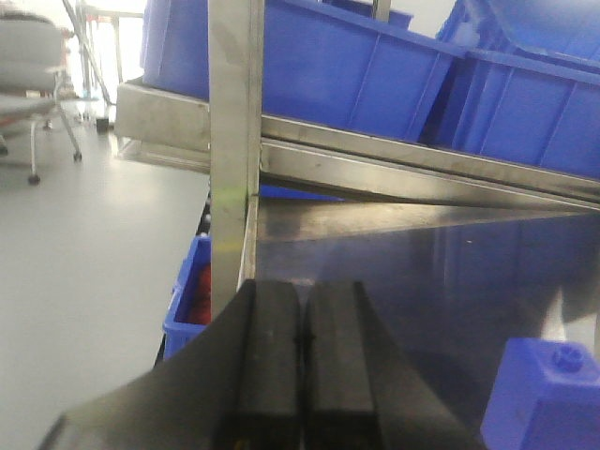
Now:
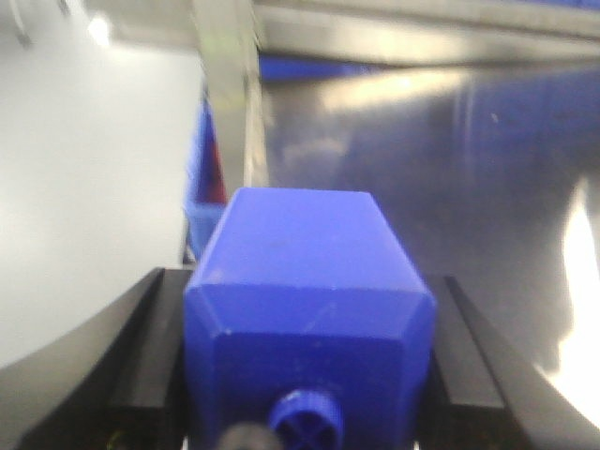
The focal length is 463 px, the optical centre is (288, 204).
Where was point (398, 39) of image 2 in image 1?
[383, 177]
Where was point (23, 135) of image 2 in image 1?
[12, 265]
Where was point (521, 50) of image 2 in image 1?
[490, 196]
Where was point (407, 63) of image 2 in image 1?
[391, 196]
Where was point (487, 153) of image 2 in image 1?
[466, 268]
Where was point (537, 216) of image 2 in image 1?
[515, 319]
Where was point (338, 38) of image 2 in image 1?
[332, 172]
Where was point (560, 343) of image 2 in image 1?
hidden
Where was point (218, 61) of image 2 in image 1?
[225, 180]
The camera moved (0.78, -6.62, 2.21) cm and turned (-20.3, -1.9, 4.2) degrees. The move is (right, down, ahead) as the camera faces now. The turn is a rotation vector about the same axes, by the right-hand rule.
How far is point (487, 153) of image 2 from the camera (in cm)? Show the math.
Same point in image 1: (466, 268)
Lens distortion: small
Corrected for the turn = (466, 268) rotated by (20.3, 1.9, -4.2) degrees = (486, 87)
Parallax in y = 87 - 153 = -66 px
Pixels from centre = 87 - 204 = -117 px
Depth = (focal length × move down - pixels from centre × move ahead) / parallax = (463 × (-6.62) - (-117) × 2.21) / (-66) = (-3065.06 - (-258.57)) / (-66) = -2806.49 / (-66) = 42.5 cm
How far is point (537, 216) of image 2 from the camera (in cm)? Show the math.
Same point in image 1: (515, 319)
Lens distortion: small
Corrected for the turn = (515, 319) rotated by (20.3, 1.9, -4.2) degrees = (532, 136)
Parallax in y = 136 - 216 = -80 px
Pixels from centre = 136 - 204 = -68 px
Depth = (focal length × move down - pixels from centre × move ahead) / parallax = (463 × (-6.62) - (-68) × 2.21) / (-80) = (-3065.06 - (-150.28)) / (-80) = -2914.78 / (-80) = 36.4 cm
